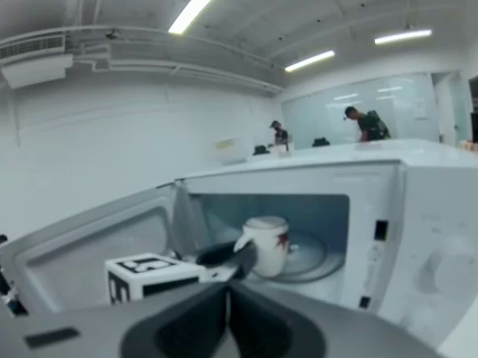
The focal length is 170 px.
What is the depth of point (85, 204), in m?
2.218
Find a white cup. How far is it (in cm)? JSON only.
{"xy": [265, 233], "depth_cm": 24.8}
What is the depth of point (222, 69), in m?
3.090
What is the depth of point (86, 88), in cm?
202.8
